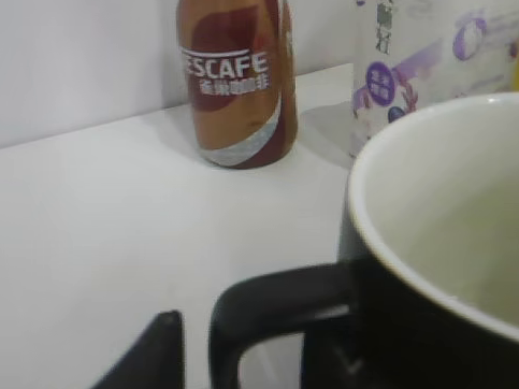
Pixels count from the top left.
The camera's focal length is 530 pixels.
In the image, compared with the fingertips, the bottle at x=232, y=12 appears higher.
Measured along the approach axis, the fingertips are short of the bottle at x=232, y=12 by 0.149 m.
